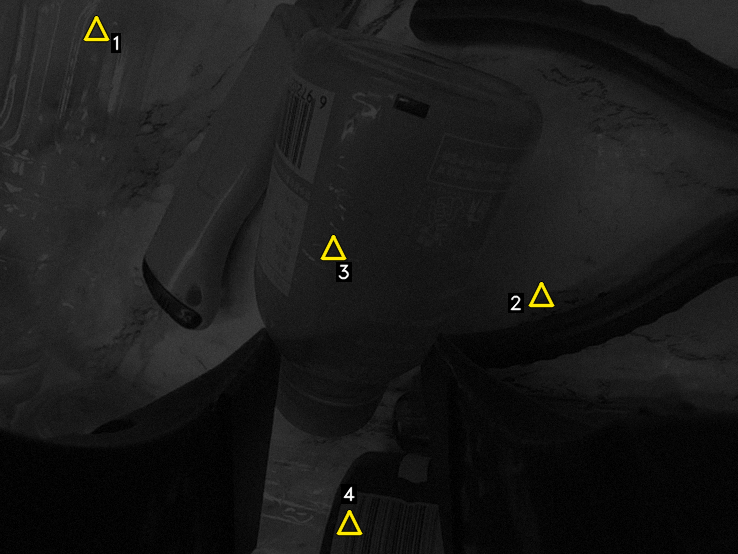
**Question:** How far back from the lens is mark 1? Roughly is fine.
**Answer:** ~201 mm.

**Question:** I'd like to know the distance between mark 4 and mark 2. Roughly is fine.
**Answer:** ~94 mm.

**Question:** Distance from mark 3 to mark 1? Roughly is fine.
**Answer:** ~185 mm.

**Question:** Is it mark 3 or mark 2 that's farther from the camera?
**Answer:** Mark 2.

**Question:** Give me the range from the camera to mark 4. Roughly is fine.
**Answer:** ~130 mm.

